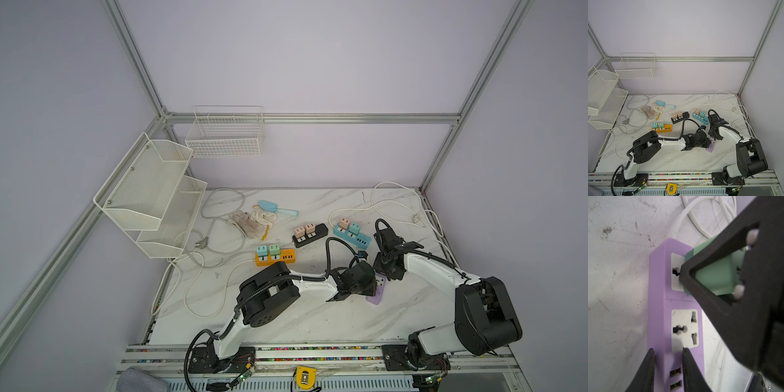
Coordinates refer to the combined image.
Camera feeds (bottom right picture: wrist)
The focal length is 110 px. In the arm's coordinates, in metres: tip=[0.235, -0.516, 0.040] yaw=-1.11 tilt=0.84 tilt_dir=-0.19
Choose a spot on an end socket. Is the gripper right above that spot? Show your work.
End socket: pixel (676, 262)
Spot straight below the gripper: (668, 356)
Error right in the picture ≈ 0.005 m
Error up in the picture ≈ 0.078 m
Picture right, in the arm's axes = (cos(yaw), sin(yaw)) = (cos(-1.11), sin(-1.11)) = (0.445, -0.896)
Picture up, in the arm's axes = (-sin(yaw), cos(yaw)) = (0.896, 0.445)
Move = error right * picture right + error up * picture up = 0.005 * (0.445, -0.896) + 0.078 * (0.896, 0.445) = (0.072, 0.030) m
New position = tip + move = (0.235, -0.516) + (0.072, 0.030) = (0.307, -0.486) m
Length of the move = sqrt(0.072^2 + 0.030^2) = 0.078 m
Lined up (within 0.02 m)? 0.078 >= 0.02, so no
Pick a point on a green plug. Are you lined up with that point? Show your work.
Green plug: pixel (715, 275)
Spot straight below the gripper: (668, 356)
Error right in the picture ≈ 0.012 m
Error up in the picture ≈ 0.058 m
Picture right, in the arm's axes = (cos(yaw), sin(yaw)) = (cos(-1.11), sin(-1.11)) = (0.445, -0.896)
Picture up, in the arm's axes = (-sin(yaw), cos(yaw)) = (0.896, 0.445)
Move = error right * picture right + error up * picture up = 0.012 * (0.445, -0.896) + 0.058 * (0.896, 0.445) = (0.057, 0.015) m
New position = tip + move = (0.235, -0.516) + (0.057, 0.015) = (0.292, -0.501) m
Length of the move = sqrt(0.057^2 + 0.015^2) = 0.059 m
Lined up (within 0.02 m)? 0.059 >= 0.02, so no
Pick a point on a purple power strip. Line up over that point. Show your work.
Purple power strip: pixel (659, 297)
Spot straight below the gripper: (668, 356)
Error right in the picture ≈ -0.010 m
Error up in the picture ≈ 0.046 m
Picture right, in the arm's axes = (cos(yaw), sin(yaw)) = (cos(-1.11), sin(-1.11)) = (0.445, -0.896)
Picture up, in the arm's axes = (-sin(yaw), cos(yaw)) = (0.896, 0.445)
Move = error right * picture right + error up * picture up = -0.010 * (0.445, -0.896) + 0.046 * (0.896, 0.445) = (0.037, 0.029) m
New position = tip + move = (0.235, -0.516) + (0.037, 0.029) = (0.272, -0.487) m
Length of the move = sqrt(0.037^2 + 0.029^2) = 0.047 m
Already lined up (within 0.02 m)? 0.047 >= 0.02, so no
